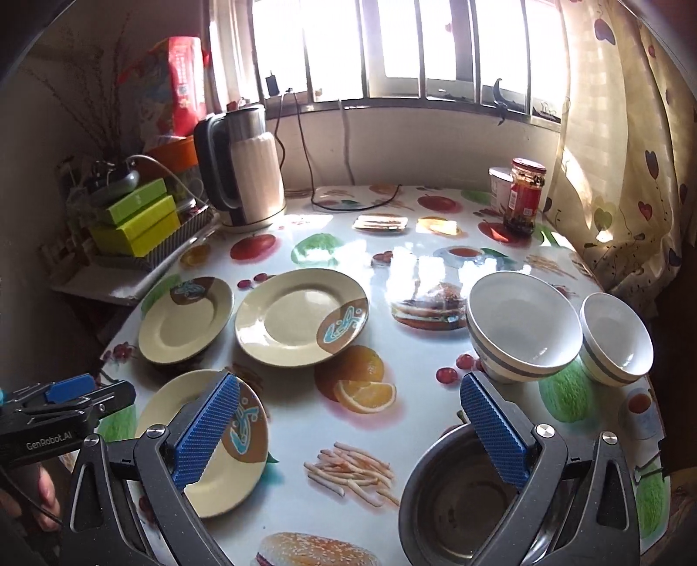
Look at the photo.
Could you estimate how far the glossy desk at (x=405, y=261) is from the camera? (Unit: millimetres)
367 millimetres
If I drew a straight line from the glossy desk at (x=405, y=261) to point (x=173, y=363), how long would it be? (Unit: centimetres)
32.2 centimetres
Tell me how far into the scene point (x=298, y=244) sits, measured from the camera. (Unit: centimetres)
42.5 centimetres
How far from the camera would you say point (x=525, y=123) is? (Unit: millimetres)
456 millimetres
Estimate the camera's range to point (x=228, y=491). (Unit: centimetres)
15.1 centimetres
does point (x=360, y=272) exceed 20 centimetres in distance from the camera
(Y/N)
Y
